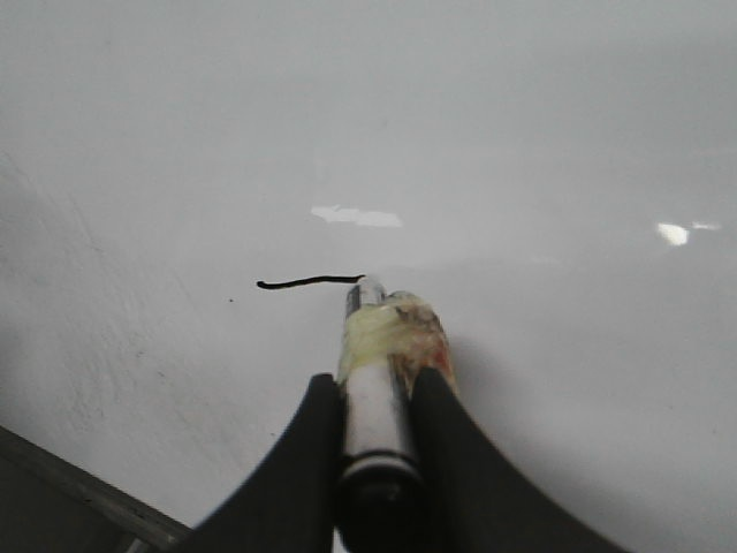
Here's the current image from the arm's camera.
Out of the spot at <181, 336> and the spot at <58, 430>, which is closer in? Answer: The spot at <181, 336>.
Out of the spot at <200, 446> and the spot at <409, 529>, which is closer in? Answer: The spot at <409, 529>.
Out of the spot at <320, 527> and the spot at <165, 466>, which is closer in? Answer: The spot at <320, 527>.
For this image, determine the depth of the spot at <336, 255>. No need to be exact. Answer: Approx. 225 mm.
